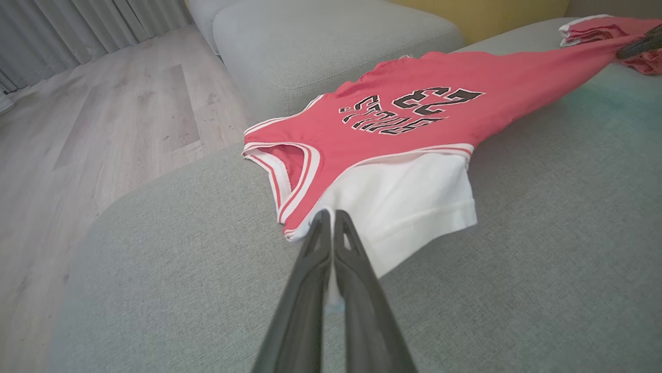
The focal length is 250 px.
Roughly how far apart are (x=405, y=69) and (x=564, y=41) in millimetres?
263

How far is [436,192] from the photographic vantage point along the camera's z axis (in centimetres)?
14.8

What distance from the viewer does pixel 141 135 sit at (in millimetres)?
1207

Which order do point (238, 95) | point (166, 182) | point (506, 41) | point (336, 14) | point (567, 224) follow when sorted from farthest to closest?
point (238, 95), point (336, 14), point (506, 41), point (166, 182), point (567, 224)

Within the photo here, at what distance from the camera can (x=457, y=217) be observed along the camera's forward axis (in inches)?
5.87

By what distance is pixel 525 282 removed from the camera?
188 millimetres

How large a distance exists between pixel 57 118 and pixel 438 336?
2.416 metres

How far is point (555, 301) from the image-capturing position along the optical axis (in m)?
0.178

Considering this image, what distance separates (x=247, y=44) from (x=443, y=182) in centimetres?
85.1

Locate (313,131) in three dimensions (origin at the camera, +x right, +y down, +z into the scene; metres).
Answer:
(-0.023, -0.090, 0.346)

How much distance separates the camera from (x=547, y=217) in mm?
214

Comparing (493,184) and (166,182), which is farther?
(166,182)

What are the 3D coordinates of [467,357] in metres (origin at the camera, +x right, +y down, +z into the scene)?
(0.092, 0.108, 0.166)

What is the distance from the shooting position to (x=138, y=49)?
2362mm

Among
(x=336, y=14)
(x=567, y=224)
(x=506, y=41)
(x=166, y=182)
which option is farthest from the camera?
(x=336, y=14)

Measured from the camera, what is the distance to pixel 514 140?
27.1cm

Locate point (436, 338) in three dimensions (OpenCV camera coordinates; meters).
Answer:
(0.074, 0.098, 0.175)

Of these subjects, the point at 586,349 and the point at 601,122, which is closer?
the point at 586,349

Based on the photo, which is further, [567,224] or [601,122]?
[601,122]

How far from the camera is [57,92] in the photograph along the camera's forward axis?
6.389 ft

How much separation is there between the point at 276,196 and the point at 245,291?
0.102 meters

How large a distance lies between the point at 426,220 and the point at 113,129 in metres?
1.733

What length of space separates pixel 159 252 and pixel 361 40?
24.37 inches
